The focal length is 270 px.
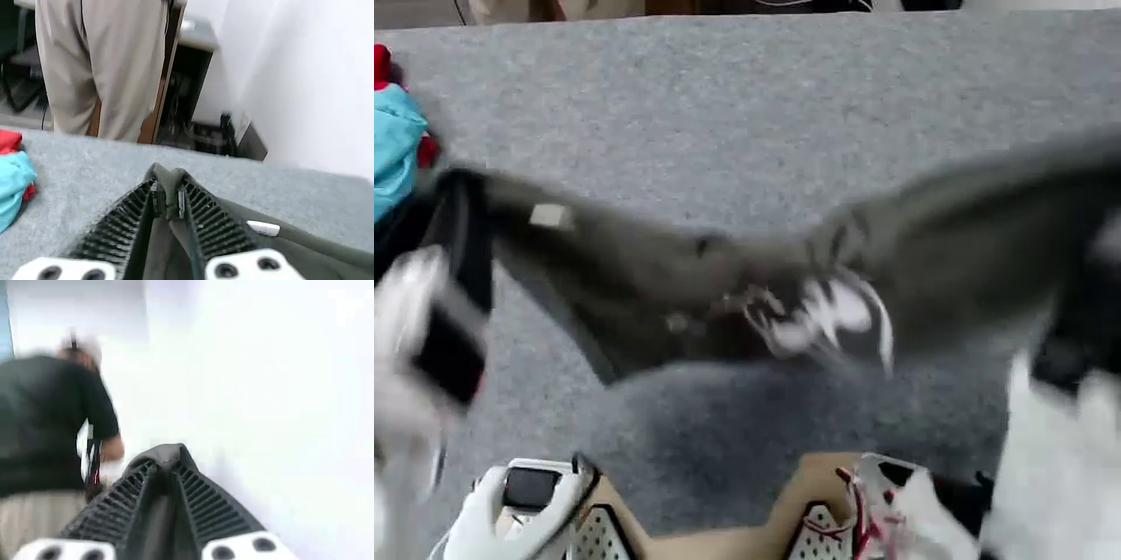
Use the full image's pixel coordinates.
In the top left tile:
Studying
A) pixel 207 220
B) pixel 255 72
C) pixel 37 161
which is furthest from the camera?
pixel 255 72

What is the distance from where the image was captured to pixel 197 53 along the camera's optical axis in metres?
1.72

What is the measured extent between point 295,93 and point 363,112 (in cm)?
41.1

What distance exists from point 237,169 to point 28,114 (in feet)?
5.00

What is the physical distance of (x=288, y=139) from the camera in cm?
121.5

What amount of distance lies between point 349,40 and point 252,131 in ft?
2.60

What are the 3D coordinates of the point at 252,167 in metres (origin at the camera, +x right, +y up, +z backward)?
(0.181, -0.073, -0.662)

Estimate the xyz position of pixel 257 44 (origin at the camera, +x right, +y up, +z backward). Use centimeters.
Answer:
(47.4, 57.7, -164.6)

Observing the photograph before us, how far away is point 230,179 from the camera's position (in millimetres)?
610

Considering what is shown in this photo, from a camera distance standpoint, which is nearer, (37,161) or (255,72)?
(37,161)

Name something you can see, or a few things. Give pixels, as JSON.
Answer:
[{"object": "shirt", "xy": [273, 250]}]

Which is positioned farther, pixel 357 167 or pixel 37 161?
pixel 357 167

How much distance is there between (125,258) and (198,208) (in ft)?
0.11

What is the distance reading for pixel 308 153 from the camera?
1058 millimetres

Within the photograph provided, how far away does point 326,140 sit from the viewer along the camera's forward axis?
0.96 meters

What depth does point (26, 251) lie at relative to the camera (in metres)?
0.40

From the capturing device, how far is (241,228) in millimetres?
91

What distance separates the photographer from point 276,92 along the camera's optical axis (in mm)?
1368
